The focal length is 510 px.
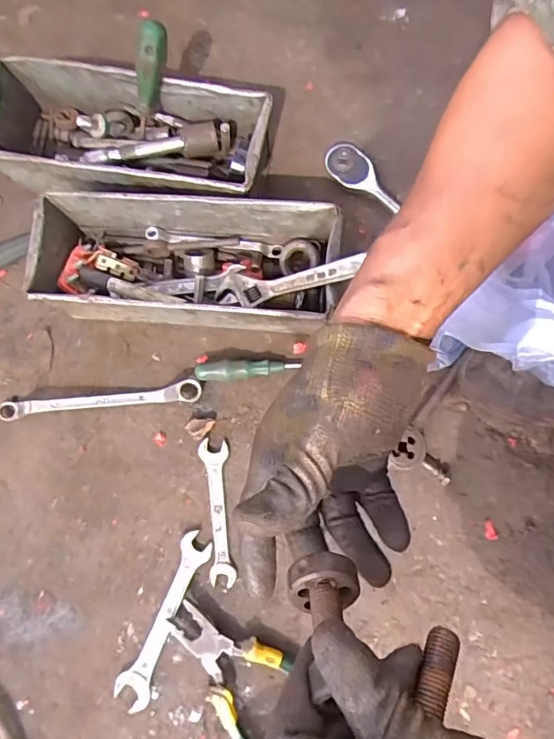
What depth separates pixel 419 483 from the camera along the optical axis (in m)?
0.537

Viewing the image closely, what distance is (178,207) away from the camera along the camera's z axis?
1.745 feet

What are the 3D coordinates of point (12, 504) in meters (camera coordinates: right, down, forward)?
(-0.290, 0.147, 0.560)

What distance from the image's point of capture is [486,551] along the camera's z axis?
20.67 inches

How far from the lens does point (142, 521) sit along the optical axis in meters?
0.551

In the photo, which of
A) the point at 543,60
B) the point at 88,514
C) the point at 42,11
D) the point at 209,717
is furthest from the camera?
the point at 42,11

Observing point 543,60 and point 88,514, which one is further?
point 88,514

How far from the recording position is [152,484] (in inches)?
22.02

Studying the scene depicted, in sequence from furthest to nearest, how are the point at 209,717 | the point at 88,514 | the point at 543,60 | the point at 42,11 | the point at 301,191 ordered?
1. the point at 42,11
2. the point at 301,191
3. the point at 88,514
4. the point at 209,717
5. the point at 543,60

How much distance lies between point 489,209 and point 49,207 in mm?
448

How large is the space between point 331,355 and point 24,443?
0.442 meters

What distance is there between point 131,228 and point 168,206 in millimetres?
74

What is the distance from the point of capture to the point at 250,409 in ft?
1.864

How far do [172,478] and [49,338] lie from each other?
21.9 centimetres

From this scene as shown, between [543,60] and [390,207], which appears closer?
[543,60]

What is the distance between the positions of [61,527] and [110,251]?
306 mm

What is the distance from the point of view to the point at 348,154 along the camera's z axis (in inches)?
23.04

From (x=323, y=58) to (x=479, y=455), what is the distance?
51.8 cm

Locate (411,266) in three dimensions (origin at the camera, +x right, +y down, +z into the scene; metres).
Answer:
(0.075, -0.057, 0.285)

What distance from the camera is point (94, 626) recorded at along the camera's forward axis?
529 millimetres

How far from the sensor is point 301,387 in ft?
0.900

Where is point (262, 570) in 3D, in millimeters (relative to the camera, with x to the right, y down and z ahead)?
(-9, 118, 301)

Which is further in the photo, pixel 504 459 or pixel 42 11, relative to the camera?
pixel 42 11
